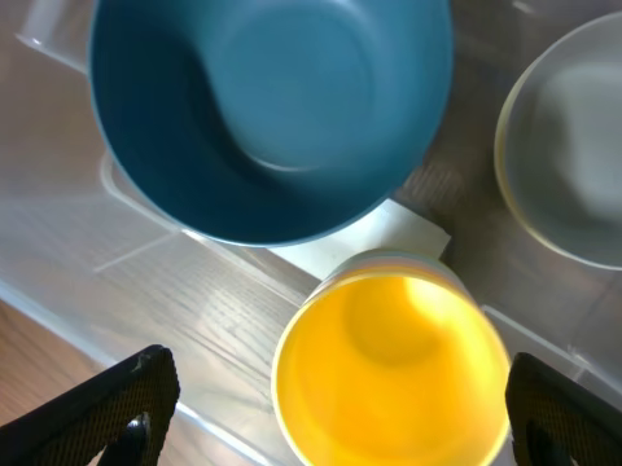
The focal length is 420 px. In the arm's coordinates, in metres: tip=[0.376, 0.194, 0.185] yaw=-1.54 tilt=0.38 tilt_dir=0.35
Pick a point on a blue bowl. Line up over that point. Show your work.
Blue bowl: pixel (268, 99)
Going straight down, the gripper lands at: (372, 262)
Offset right in the picture ~ -0.061 m
Offset up in the picture ~ 0.103 m
Picture right, in the arm's axes = (cos(yaw), sin(yaw)) = (cos(-1.54), sin(-1.54)) = (0.031, -1.000)
Picture up, in the arm's axes = (-sin(yaw), cos(yaw)) = (1.000, 0.031)
Move = offset right * picture right + offset up * picture up = -0.061 * (0.031, -1.000) + 0.103 * (1.000, 0.031) = (0.101, 0.064) m
Target = tip + move = (0.376, 0.194) + (0.101, 0.064) = (0.477, 0.258) m
Length of the move = sqrt(0.101**2 + 0.064**2) = 0.120 m
Lined up to begin with (within 0.02 m)? 0.120 >= 0.02, so no
